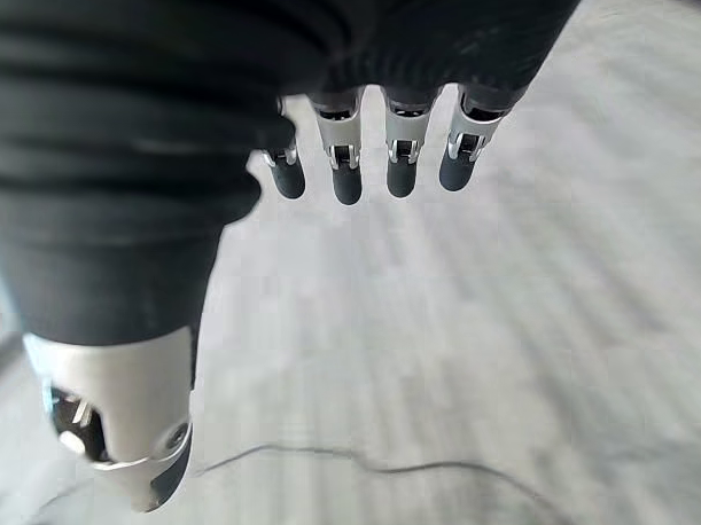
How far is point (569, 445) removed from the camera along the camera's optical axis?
1.890ft

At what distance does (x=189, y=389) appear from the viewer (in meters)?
0.074

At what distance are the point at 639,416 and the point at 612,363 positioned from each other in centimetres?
8.4

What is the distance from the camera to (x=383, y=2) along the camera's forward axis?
0.068 metres

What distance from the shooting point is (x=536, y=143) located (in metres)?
0.915

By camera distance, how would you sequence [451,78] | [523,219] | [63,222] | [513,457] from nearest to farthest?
[63,222] → [451,78] → [513,457] → [523,219]

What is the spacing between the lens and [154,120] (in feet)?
0.143

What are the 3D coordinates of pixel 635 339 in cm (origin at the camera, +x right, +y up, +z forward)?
(45.8, -12.6, 60.7)

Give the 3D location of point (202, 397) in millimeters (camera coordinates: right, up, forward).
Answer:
(-464, -421, 1101)

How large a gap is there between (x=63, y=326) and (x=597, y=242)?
847 millimetres

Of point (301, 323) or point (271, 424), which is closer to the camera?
point (271, 424)

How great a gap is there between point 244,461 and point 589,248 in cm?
90.8

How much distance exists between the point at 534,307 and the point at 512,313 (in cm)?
3.9

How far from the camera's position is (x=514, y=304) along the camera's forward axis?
2.417 feet

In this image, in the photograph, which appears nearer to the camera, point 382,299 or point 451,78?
point 451,78

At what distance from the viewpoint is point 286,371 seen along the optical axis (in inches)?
37.80

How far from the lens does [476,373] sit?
703mm

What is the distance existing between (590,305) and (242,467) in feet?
2.773

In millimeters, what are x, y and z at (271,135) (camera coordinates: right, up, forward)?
(-12, 19, 55)

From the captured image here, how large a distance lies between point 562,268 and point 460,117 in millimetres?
733

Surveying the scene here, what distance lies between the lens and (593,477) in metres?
0.541

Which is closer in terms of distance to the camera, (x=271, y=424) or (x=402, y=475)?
(x=402, y=475)

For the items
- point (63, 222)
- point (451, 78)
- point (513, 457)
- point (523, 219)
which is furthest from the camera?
point (523, 219)
